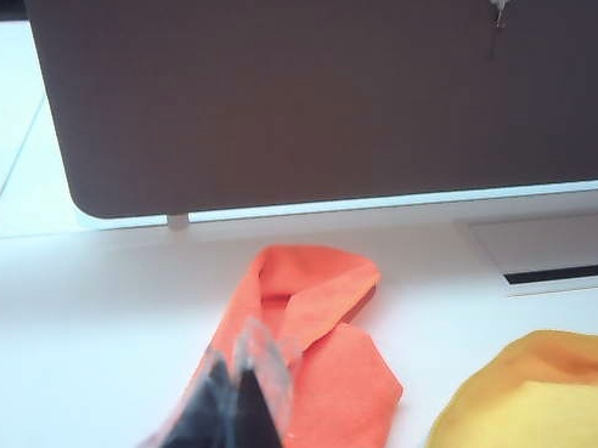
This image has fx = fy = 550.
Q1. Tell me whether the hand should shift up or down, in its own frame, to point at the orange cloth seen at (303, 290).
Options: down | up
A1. down

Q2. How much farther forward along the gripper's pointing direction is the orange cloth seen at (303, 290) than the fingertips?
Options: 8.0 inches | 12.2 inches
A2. 12.2 inches

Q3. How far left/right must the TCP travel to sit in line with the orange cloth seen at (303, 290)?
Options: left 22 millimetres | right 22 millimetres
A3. right 22 millimetres

